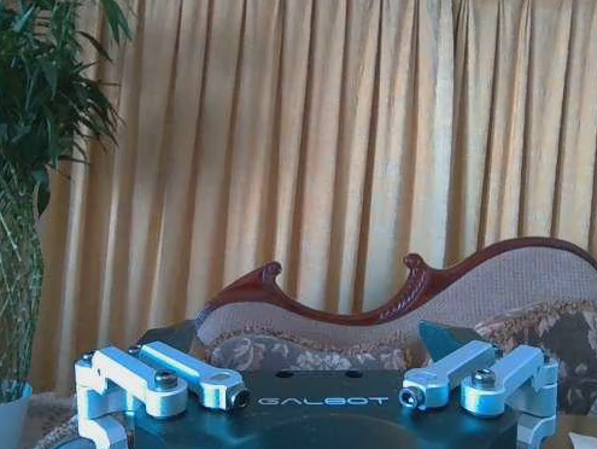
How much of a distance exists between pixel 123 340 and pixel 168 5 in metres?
1.734

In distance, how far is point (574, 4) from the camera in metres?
2.494

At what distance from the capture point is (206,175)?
7.995ft

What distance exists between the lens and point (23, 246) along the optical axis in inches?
68.48

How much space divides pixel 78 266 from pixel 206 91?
111.2 centimetres

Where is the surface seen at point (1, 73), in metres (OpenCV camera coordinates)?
(-1.027, -0.525, 1.599)

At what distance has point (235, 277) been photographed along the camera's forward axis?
2415 mm

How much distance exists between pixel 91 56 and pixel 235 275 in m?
1.350

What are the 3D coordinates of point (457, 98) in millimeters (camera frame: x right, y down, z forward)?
(816, -647, 2450)

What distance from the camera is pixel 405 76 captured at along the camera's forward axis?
2.433 meters

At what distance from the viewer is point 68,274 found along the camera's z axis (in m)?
2.388

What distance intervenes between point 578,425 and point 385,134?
1.905m

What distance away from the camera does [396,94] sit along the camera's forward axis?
7.985 feet

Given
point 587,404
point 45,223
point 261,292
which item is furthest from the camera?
point 45,223

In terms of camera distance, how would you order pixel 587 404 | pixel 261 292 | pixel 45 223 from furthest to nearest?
1. pixel 45 223
2. pixel 261 292
3. pixel 587 404

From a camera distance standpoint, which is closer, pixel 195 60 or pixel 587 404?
pixel 587 404

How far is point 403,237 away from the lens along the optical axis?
243.4cm

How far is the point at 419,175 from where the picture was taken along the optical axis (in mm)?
2427

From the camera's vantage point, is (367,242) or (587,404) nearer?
(587,404)

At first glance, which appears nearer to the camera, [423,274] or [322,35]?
[423,274]

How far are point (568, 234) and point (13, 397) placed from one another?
2.623 meters

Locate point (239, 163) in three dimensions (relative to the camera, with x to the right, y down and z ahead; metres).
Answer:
(-0.304, -0.314, 2.437)

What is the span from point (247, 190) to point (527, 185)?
1.452m
